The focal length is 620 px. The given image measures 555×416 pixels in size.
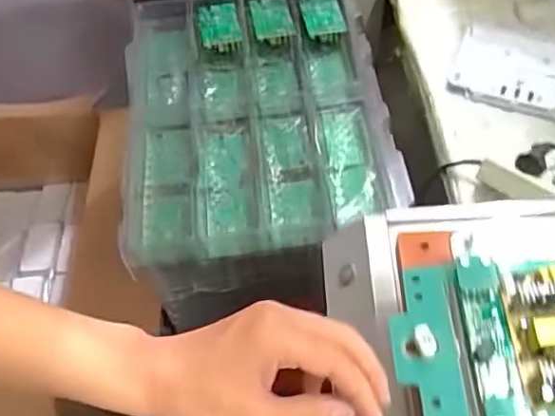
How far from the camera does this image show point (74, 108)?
1.43 metres

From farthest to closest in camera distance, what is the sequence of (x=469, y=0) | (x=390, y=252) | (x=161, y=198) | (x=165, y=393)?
(x=469, y=0)
(x=161, y=198)
(x=390, y=252)
(x=165, y=393)

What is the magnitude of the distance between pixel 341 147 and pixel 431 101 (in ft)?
0.46

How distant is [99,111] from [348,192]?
776 millimetres

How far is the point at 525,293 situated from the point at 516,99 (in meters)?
0.47

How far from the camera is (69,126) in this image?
1431mm

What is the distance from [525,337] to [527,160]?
0.35m

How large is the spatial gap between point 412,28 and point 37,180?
1011mm

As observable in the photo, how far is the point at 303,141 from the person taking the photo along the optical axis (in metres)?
0.86

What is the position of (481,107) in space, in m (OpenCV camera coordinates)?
(0.267, -0.131, 0.809)

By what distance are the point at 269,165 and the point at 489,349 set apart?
472 mm

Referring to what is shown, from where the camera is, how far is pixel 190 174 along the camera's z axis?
2.818 feet

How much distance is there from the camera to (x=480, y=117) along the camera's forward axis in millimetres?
799

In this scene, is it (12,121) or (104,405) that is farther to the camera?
(12,121)

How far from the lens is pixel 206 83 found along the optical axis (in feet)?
3.07

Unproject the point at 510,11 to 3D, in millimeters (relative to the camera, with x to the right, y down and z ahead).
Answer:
(343, -287, 913)

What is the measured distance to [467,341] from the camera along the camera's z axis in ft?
1.37

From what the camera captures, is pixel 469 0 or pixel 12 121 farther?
pixel 12 121

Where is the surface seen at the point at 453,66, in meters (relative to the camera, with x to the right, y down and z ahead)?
(0.240, -0.193, 0.844)

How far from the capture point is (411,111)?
1.22 m

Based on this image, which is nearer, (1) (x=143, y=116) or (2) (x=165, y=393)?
(2) (x=165, y=393)

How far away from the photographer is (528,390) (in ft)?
1.29

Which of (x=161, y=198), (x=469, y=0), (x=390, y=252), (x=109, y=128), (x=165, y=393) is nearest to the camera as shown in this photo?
(x=165, y=393)
